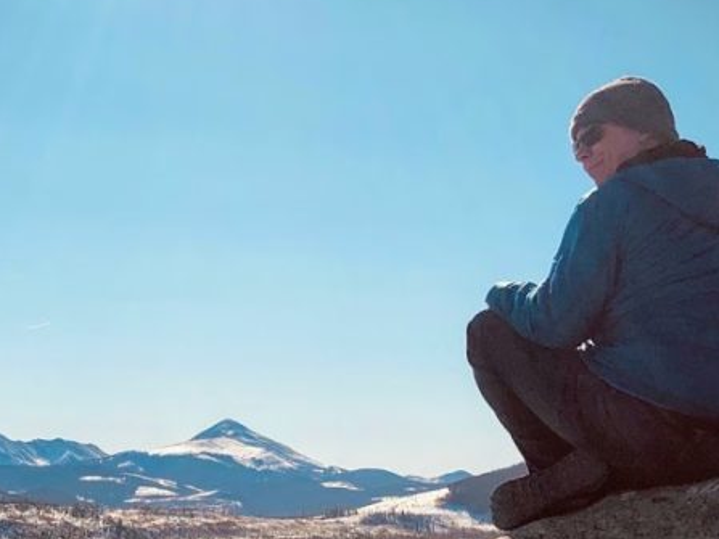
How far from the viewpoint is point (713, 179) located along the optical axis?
12.0 feet

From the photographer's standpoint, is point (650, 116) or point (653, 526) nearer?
point (653, 526)

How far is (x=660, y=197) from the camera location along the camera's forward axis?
3642 mm

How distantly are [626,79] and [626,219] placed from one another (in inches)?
25.6

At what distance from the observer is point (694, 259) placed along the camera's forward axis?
11.8 feet

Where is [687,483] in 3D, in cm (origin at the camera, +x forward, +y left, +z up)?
(352, -114, -76)

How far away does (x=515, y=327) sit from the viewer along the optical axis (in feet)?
12.3

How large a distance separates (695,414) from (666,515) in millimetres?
379

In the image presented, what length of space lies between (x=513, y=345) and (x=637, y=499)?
710 mm

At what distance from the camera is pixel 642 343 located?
138 inches

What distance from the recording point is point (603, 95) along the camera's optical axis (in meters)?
3.97

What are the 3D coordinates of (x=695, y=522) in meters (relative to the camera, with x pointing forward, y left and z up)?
(3.23, -1.08, -0.83)

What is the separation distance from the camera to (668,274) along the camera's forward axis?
3598 mm

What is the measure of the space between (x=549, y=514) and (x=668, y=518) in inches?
19.9

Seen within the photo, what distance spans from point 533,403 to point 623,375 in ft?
1.22

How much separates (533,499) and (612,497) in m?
0.28

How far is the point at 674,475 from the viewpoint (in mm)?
3547

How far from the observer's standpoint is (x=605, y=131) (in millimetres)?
3934

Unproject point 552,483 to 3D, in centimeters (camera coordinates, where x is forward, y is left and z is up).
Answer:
(367, -71, -81)
